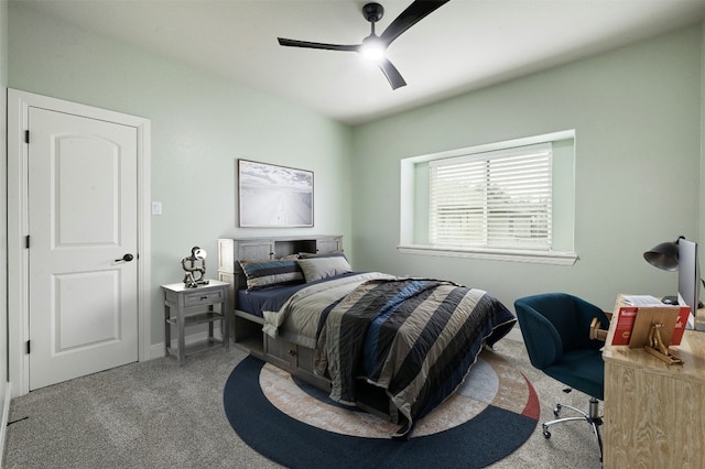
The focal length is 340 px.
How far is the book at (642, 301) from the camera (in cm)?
187.5
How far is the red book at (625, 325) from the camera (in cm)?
144.8
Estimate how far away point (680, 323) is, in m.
1.44
